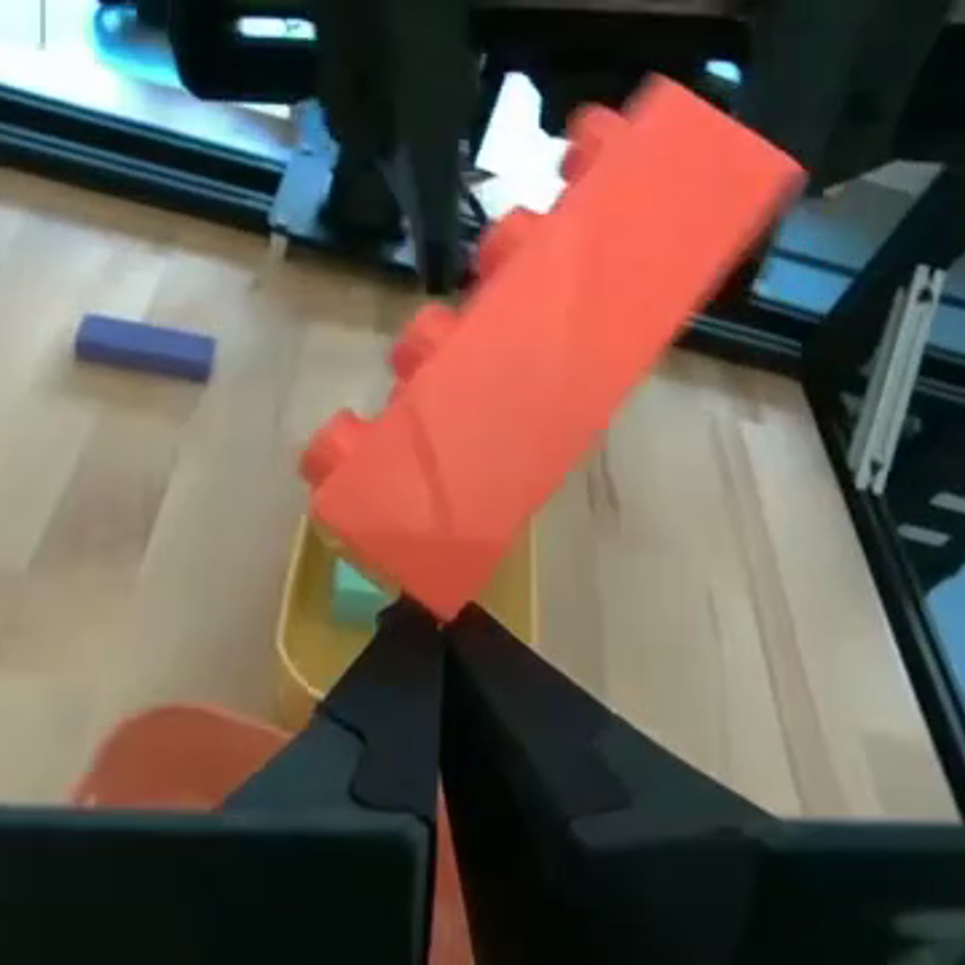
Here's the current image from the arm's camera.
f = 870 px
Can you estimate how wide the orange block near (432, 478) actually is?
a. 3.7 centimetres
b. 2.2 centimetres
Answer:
b
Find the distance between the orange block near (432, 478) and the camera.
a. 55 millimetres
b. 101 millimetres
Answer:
b
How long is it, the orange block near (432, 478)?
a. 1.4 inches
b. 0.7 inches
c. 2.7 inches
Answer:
c
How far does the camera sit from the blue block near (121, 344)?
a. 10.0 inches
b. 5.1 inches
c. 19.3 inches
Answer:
c
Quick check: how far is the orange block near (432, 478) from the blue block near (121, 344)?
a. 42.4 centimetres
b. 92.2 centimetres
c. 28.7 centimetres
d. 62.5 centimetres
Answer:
a
